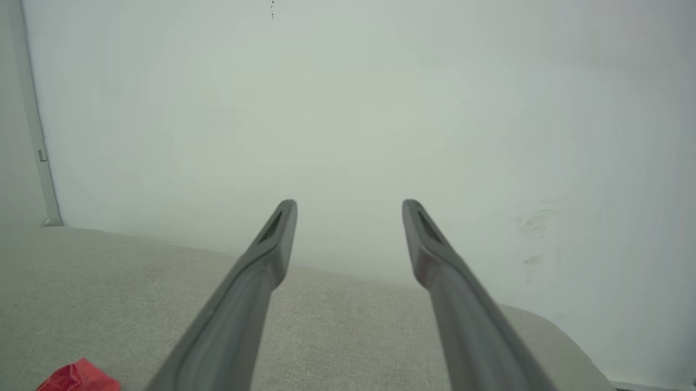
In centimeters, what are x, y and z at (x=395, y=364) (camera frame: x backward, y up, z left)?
(-31.8, -21.0, -5.9)

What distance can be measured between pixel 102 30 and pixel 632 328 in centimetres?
157.2

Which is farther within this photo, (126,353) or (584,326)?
(584,326)

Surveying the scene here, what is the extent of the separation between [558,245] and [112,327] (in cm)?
83.4

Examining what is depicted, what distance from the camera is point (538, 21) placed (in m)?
0.51

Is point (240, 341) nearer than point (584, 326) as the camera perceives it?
Yes

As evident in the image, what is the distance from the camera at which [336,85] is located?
0.61m

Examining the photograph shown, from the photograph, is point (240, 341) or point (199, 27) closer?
point (240, 341)

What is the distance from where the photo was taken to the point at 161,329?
0.32 m

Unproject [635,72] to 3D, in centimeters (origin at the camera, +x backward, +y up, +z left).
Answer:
(-49.8, 23.8, -58.0)

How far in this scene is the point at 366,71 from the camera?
1.931 feet

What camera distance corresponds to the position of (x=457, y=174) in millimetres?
603

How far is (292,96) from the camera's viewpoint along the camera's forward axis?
0.63m

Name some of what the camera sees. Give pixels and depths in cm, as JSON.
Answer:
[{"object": "garment", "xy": [79, 376], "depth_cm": 22.7}]

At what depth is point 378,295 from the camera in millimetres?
454

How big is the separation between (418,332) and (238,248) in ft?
1.81

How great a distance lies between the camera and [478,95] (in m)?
0.56

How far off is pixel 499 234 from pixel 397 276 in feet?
0.87
